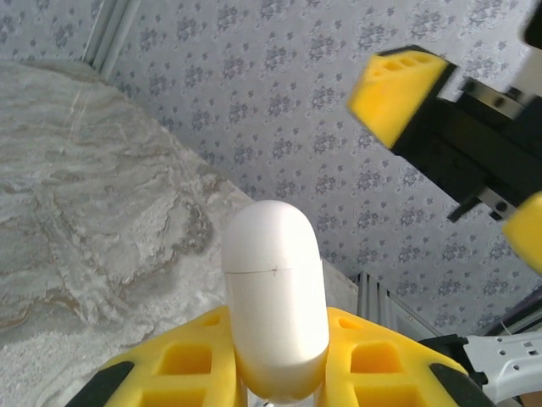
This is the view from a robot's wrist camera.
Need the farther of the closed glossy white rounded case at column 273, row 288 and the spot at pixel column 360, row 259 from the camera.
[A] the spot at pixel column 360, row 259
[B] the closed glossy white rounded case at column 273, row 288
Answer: A
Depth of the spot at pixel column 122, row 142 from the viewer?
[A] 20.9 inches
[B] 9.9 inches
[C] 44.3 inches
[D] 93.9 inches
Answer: A
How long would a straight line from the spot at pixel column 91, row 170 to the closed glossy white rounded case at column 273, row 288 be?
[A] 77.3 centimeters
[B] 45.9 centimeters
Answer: B
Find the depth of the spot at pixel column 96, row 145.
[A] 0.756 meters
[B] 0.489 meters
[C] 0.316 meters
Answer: B
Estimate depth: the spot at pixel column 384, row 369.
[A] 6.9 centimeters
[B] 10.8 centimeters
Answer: A
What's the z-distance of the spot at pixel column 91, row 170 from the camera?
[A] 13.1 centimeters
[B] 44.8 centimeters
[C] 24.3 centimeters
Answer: B
